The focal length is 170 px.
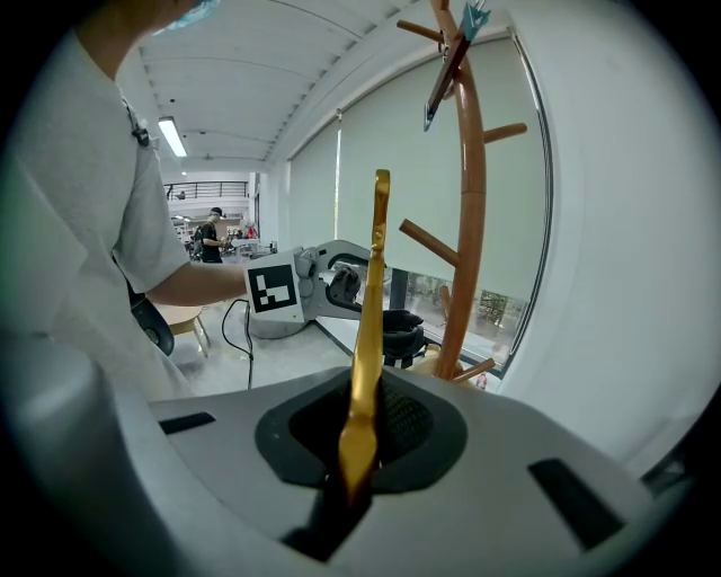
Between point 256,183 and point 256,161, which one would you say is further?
point 256,183

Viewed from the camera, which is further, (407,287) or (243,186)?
(243,186)

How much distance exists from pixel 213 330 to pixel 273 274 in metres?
2.493

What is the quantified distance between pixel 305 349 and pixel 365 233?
4.181ft

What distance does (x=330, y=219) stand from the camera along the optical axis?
6.067ft

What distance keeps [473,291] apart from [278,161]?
12.650 ft

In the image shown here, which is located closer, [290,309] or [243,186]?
[290,309]

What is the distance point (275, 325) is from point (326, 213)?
1386 millimetres

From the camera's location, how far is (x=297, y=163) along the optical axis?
7.857 ft

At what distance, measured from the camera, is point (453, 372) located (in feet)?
0.816

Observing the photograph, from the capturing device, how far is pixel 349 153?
1435 mm

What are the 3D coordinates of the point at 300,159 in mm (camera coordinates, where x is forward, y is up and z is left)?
(2315, 2032, 1033)

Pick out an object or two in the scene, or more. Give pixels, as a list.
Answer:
- gold hanger (366, 362)

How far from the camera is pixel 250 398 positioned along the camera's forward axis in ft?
0.198

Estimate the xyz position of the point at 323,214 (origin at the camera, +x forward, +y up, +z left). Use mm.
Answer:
(1961, 849, 486)

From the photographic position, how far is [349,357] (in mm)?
1539

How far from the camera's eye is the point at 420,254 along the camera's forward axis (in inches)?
42.47

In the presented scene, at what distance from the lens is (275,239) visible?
10.408ft
